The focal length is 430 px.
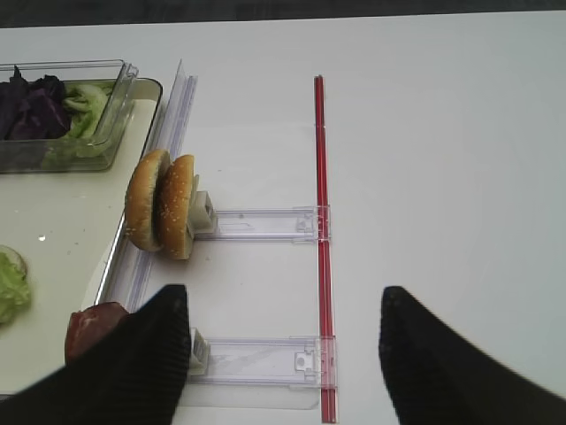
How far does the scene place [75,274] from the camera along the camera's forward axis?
391mm

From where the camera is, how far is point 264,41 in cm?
60.7

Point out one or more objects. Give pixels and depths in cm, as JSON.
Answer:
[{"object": "patties", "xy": [89, 328], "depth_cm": 30.2}]

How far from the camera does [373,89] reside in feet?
1.747

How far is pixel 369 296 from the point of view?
0.367m

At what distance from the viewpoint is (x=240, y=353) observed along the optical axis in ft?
1.119

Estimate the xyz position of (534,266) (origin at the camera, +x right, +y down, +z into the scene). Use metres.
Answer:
(0.216, 0.058, 0.378)

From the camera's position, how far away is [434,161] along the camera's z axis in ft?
1.499

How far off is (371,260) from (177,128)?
0.890 ft

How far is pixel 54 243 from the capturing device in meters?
0.412

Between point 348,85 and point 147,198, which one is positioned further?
point 348,85

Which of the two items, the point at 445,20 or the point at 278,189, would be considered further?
the point at 445,20

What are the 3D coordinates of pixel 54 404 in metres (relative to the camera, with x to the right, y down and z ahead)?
(-0.035, 0.031, 0.066)

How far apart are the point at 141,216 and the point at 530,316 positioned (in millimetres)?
318

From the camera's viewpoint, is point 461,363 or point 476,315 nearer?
point 461,363

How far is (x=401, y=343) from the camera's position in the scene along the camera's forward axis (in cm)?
10.0

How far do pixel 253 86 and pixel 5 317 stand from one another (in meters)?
0.359

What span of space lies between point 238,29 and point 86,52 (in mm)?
214
